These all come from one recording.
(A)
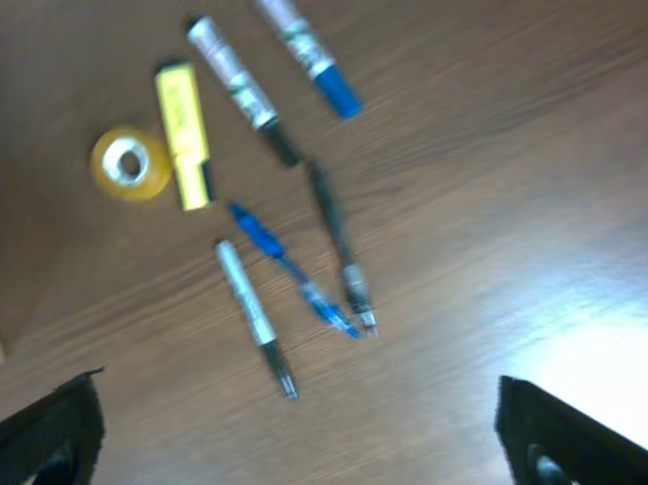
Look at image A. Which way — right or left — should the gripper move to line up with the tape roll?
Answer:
left
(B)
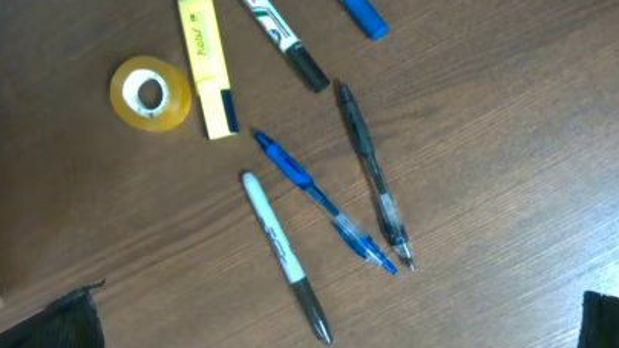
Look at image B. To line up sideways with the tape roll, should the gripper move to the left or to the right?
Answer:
left
